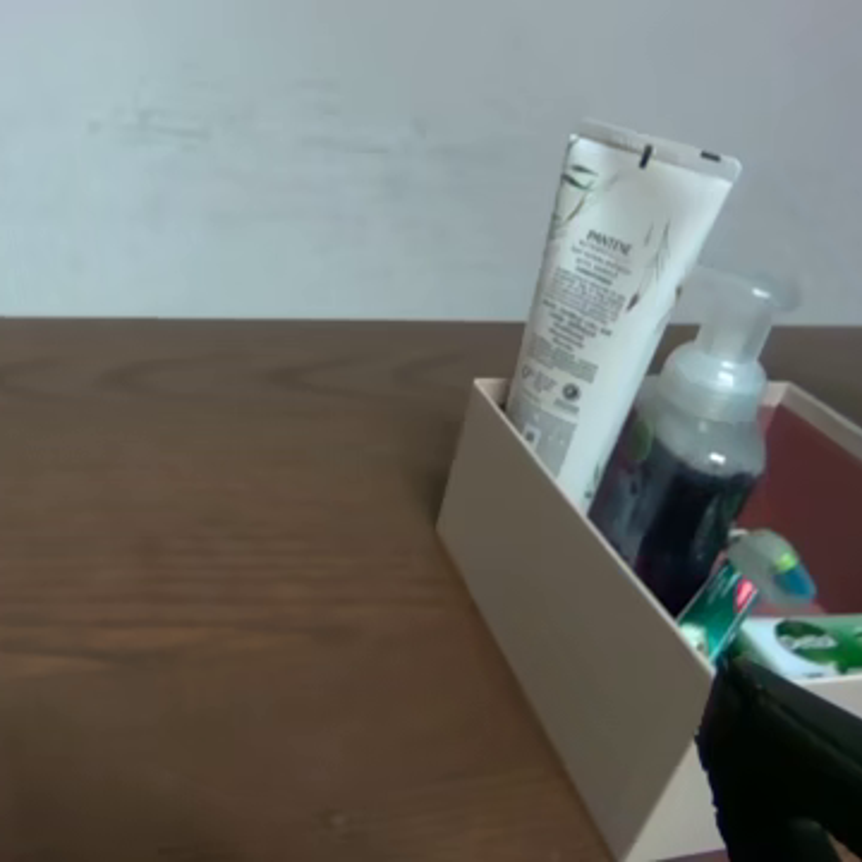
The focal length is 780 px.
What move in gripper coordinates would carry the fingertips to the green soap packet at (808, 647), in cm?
It's 20.8 cm to the right, 15.4 cm down and 18.4 cm forward in the gripper's frame.

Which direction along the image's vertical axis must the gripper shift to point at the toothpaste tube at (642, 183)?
Looks like up.

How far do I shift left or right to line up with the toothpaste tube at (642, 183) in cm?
Just about 12.3 cm to the right.

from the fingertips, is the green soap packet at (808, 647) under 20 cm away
no

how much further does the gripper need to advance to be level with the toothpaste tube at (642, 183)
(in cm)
The toothpaste tube at (642, 183) is 23.5 cm ahead.

